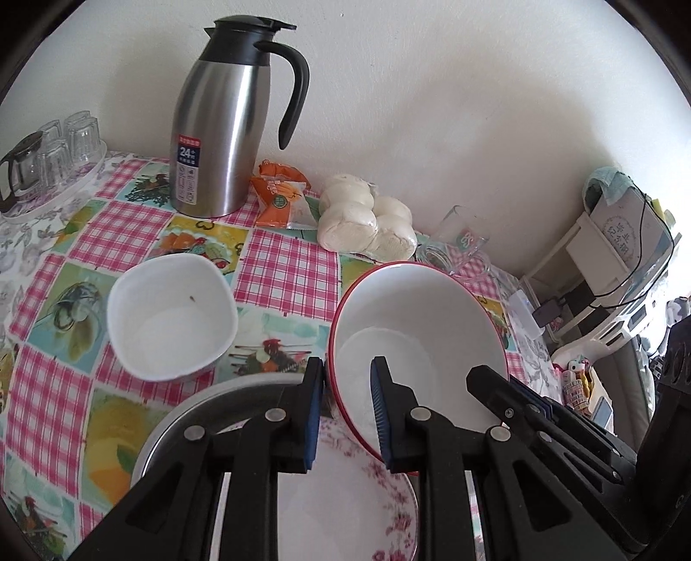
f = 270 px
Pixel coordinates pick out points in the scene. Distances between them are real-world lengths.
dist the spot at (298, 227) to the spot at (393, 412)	32.4 cm.
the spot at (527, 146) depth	38.3 cm.
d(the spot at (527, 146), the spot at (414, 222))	31.6 cm.
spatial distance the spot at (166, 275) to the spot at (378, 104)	40.2 cm.
